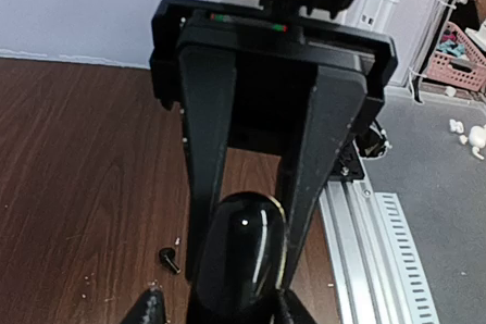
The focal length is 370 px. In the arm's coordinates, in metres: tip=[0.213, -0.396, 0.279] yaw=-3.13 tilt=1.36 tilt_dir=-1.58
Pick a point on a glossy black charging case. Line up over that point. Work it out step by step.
Glossy black charging case: pixel (234, 281)
Going straight down, the gripper lands at: (218, 306)
Error right in the picture ≈ 0.003 m
Error up in the picture ≈ 0.003 m
Picture right, in the arm's axes = (cos(yaw), sin(yaw)) = (cos(-3.13), sin(-3.13)) = (-1.000, -0.012)
Picture up, in the arm's axes = (-sin(yaw), cos(yaw)) = (0.012, -1.000)
Move = error right × picture right + error up × picture up = 0.003 × (-1.000, -0.012) + 0.003 × (0.012, -1.000) = (-0.003, -0.003) m
Goal = tip + move = (0.213, -0.396) + (-0.003, -0.003) = (0.210, -0.399) m
Length of the move = √((-0.003)² + (-0.003)²) = 0.004 m
Already lined up (within 0.02 m)? 0.004 < 0.02, so yes
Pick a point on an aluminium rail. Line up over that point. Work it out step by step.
Aluminium rail: pixel (381, 281)
Going straight down, the gripper lands at: (218, 306)
Error right in the picture ≈ 0.220 m
Error up in the picture ≈ 0.145 m
Picture right, in the arm's axes = (cos(yaw), sin(yaw)) = (cos(-3.13), sin(-3.13)) = (-1.000, -0.012)
Picture up, in the arm's axes = (-sin(yaw), cos(yaw)) = (0.012, -1.000)
Move = error right × picture right + error up × picture up = 0.220 × (-1.000, -0.012) + 0.145 × (0.012, -1.000) = (-0.218, -0.148) m
Goal = tip + move = (0.213, -0.396) + (-0.218, -0.148) = (-0.005, -0.544) m
Length of the move = √((-0.218)² + (-0.148)²) = 0.263 m
Already lined up (within 0.02 m)? 0.263 ≥ 0.02, so no
